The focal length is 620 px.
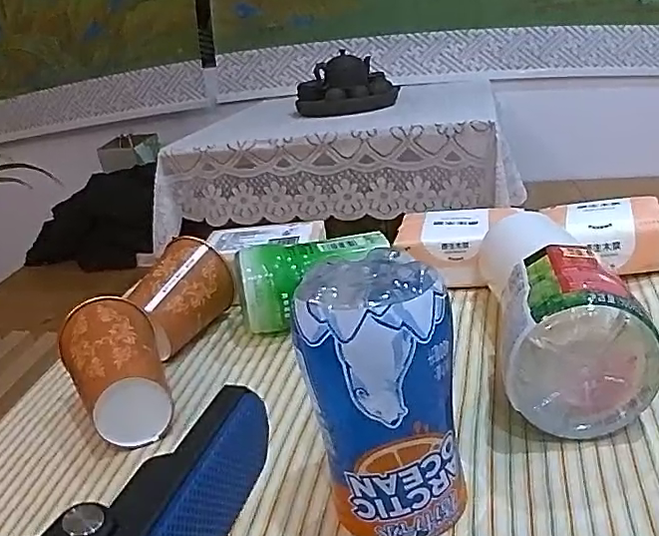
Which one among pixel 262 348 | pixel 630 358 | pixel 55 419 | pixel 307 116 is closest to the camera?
pixel 630 358

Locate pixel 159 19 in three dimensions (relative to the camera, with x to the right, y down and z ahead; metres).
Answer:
(-0.593, -0.777, 1.850)

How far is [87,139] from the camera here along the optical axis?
207.4cm

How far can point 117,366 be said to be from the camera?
0.354 meters

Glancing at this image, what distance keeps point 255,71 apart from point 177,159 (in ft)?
2.323

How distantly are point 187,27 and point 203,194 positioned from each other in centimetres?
83.4

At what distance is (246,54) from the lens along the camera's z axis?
1854 millimetres

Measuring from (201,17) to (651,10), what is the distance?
1.395 m

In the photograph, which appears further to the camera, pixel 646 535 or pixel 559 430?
pixel 559 430

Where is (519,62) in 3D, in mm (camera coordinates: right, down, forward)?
(546, -608, 1684)

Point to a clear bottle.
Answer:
[571,341]

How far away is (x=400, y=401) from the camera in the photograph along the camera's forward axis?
0.780ft

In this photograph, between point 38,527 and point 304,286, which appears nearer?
point 304,286

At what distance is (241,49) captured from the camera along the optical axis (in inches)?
73.03

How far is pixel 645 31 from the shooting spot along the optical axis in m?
1.547

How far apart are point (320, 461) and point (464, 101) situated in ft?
3.779

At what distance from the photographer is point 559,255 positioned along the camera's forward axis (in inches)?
13.71

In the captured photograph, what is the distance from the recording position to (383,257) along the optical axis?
0.262m
